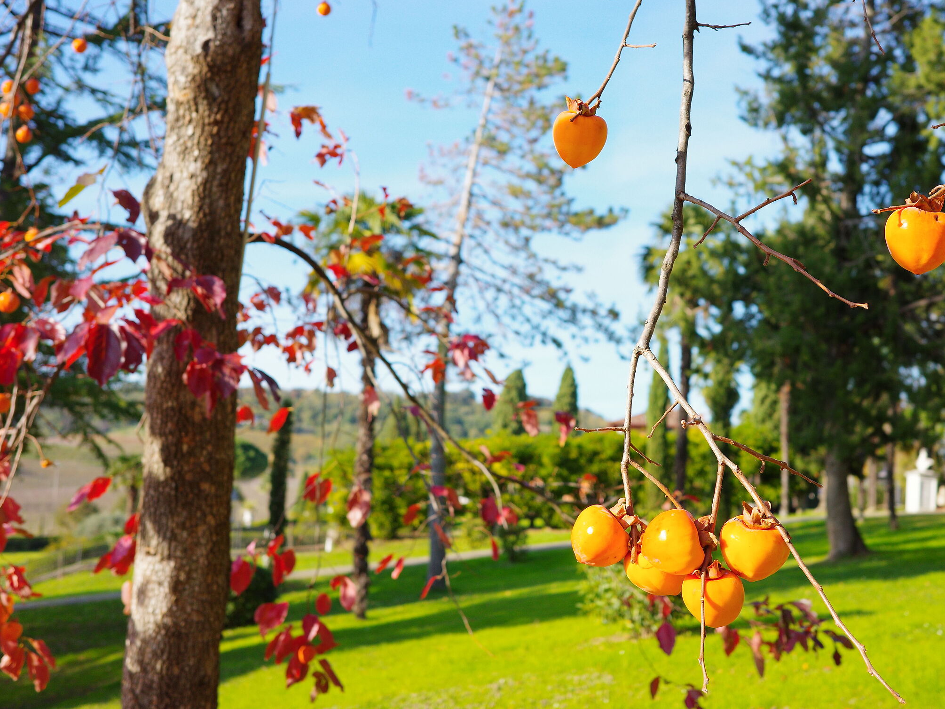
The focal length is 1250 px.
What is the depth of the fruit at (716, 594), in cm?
136.0
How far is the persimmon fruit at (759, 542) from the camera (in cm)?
136.0
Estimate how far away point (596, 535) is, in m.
1.376
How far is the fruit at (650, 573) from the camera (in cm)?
138.5
